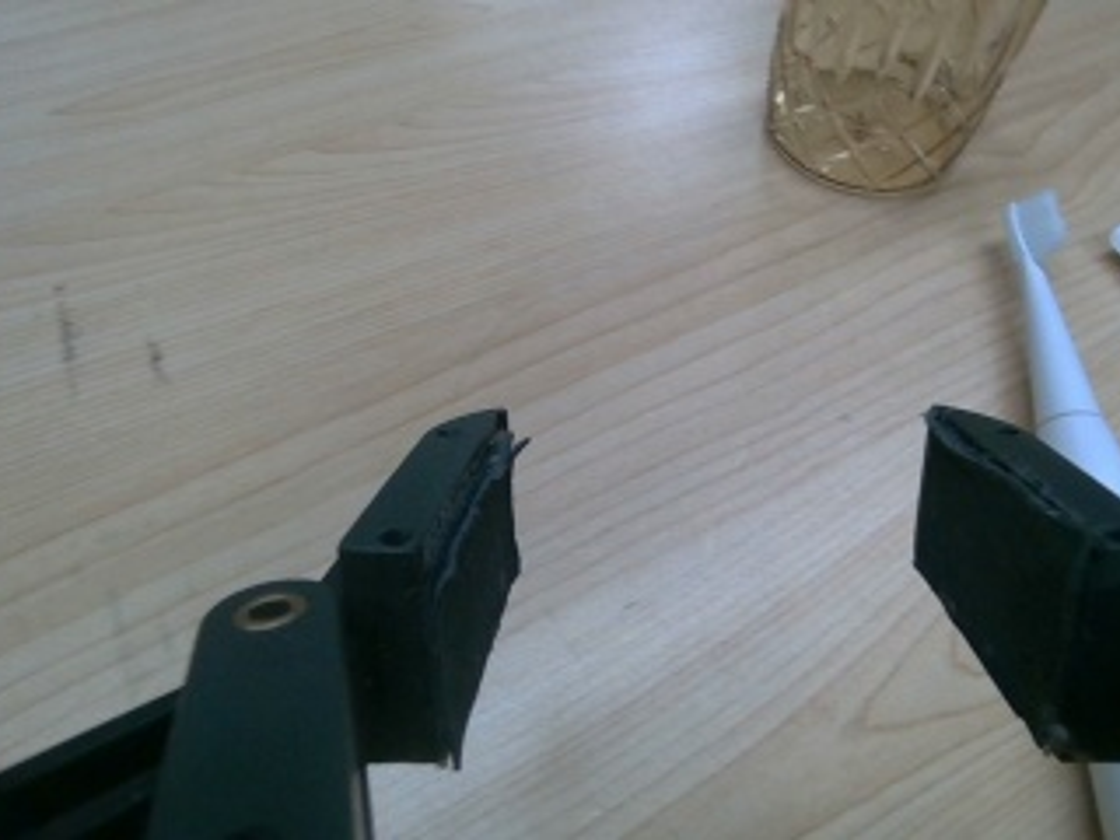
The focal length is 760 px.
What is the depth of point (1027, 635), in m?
0.08
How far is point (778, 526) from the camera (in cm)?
19.2
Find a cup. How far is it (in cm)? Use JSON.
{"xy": [897, 89], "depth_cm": 22.5}
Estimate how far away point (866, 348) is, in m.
0.22
